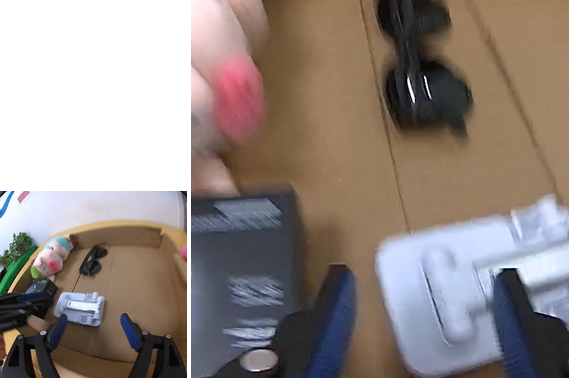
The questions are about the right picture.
The depth of pixel 274,101 is 9.9in.
The actual distance between the shallow cardboard box at 563,125 and pixel 405,105 is close to 4.0in.
The camera sees the grey folding phone stand at 452,295 at a depth of 6.9in.
